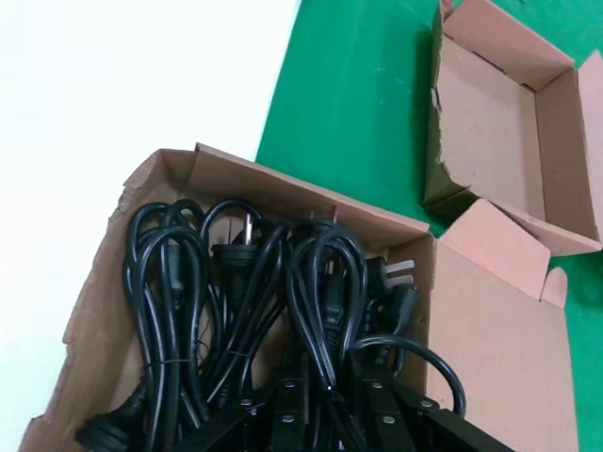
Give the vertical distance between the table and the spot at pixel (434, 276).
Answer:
It's 2 in up.
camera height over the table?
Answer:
It's 10 in up.
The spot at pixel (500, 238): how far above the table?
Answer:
Its height is 2 in.
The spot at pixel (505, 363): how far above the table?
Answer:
Its height is 1 in.
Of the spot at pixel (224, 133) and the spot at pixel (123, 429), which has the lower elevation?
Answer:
The spot at pixel (224, 133) is lower.
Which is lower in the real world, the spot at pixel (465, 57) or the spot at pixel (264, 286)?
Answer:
It's the spot at pixel (465, 57).
